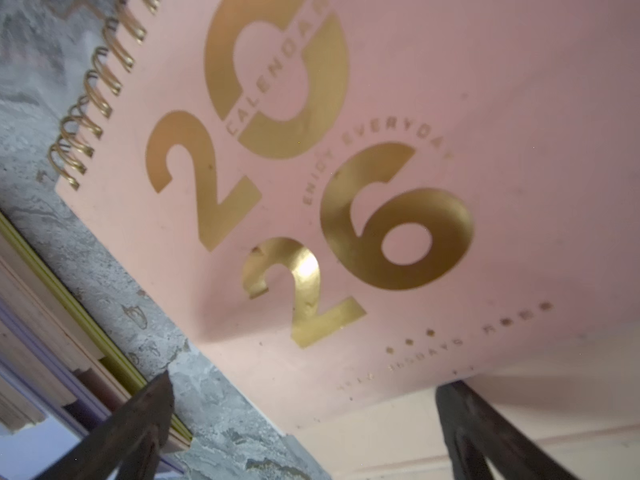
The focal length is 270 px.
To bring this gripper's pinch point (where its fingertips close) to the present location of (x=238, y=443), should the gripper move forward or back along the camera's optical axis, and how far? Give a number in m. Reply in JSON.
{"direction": "forward", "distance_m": 0.062}

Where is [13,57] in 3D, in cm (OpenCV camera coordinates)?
(-11.9, -6.5, 9.4)

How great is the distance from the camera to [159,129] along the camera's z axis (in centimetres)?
8.2

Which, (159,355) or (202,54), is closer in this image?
(202,54)

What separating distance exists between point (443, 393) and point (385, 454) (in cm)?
5.1

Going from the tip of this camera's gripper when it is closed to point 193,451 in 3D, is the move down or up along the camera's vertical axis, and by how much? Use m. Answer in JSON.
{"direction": "down", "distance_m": 0.082}

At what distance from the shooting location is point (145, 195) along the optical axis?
0.304 ft

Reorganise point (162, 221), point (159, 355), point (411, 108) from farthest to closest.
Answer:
point (159, 355), point (162, 221), point (411, 108)

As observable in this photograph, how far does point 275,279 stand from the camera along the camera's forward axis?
0.300 feet

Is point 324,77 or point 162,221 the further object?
point 162,221

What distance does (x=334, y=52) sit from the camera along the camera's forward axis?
63mm

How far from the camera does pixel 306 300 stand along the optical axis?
9.1 cm

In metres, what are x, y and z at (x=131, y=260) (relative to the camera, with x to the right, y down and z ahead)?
(-0.080, 0.008, 0.107)

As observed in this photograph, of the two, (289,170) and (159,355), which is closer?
(289,170)

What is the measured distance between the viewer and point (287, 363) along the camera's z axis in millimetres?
105

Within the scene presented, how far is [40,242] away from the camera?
0.434 feet

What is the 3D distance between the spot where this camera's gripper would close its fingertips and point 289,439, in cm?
6.9

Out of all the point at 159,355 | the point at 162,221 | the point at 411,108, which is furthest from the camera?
the point at 159,355

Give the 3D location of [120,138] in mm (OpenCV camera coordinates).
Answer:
(-68, -32, 87)

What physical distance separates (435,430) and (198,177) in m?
0.123

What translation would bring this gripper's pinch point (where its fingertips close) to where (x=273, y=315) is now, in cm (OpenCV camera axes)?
(-1.1, -2.3, 0.2)

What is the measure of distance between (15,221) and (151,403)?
133mm

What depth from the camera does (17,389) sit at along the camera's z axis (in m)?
0.107

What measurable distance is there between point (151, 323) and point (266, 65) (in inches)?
5.11

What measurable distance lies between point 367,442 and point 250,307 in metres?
0.078

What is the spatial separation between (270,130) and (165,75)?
3.6 cm

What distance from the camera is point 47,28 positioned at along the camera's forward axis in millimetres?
86
